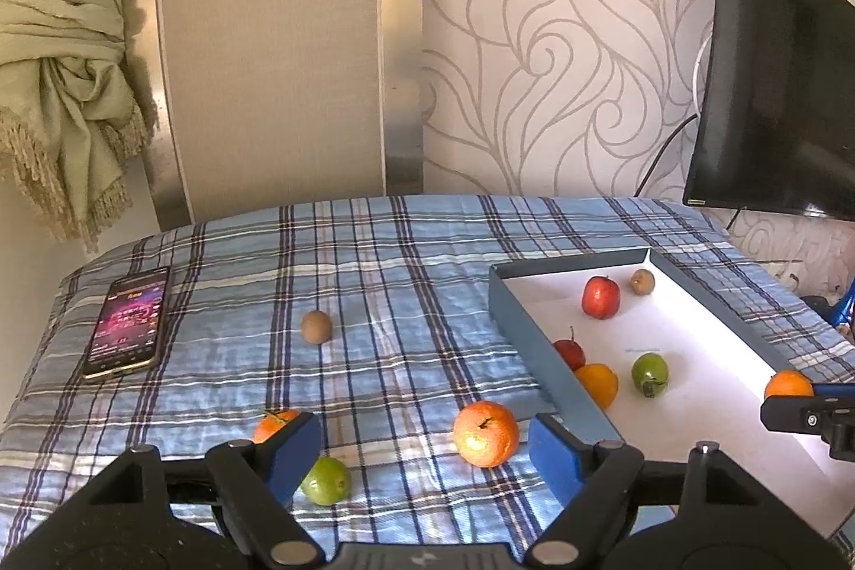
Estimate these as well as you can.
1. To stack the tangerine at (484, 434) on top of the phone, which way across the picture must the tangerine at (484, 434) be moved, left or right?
left
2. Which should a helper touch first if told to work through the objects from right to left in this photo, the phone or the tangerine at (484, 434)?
the tangerine
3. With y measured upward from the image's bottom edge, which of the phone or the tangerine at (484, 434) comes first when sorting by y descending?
the phone
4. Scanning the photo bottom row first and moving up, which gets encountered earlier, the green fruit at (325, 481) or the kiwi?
the green fruit
